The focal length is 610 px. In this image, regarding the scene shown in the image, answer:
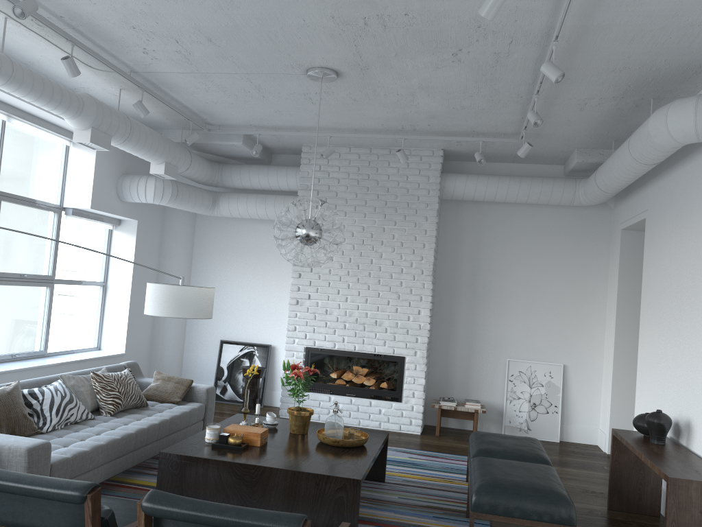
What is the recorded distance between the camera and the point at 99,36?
4.45 meters

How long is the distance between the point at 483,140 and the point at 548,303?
7.31 ft

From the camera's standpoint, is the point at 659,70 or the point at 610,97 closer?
the point at 659,70

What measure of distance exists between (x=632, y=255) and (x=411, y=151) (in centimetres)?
269

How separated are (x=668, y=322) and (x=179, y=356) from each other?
5695 millimetres

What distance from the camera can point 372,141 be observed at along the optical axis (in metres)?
6.86

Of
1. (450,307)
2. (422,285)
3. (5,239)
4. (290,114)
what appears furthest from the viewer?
(5,239)

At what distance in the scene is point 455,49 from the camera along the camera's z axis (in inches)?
164

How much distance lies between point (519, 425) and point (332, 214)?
3.86 metres

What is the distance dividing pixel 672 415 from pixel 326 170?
435 cm

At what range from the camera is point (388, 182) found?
700 cm

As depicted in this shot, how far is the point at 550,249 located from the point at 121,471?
521 centimetres

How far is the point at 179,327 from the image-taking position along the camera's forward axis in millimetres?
7877

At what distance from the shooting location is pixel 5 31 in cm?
451

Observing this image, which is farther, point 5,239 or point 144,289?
point 5,239

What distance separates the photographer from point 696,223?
444cm

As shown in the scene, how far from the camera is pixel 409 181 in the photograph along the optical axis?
22.9 ft

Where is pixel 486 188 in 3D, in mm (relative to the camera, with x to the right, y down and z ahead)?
(1538, -853, 6905)

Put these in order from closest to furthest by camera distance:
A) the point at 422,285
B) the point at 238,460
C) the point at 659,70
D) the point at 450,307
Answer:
the point at 238,460
the point at 659,70
the point at 422,285
the point at 450,307

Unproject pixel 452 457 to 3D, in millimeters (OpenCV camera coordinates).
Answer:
(981, 1866, 5859)

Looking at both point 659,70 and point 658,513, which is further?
point 658,513

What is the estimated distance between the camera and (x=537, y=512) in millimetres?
3411

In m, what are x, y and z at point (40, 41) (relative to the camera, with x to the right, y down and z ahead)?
(-2.37, -1.69, 4.64)
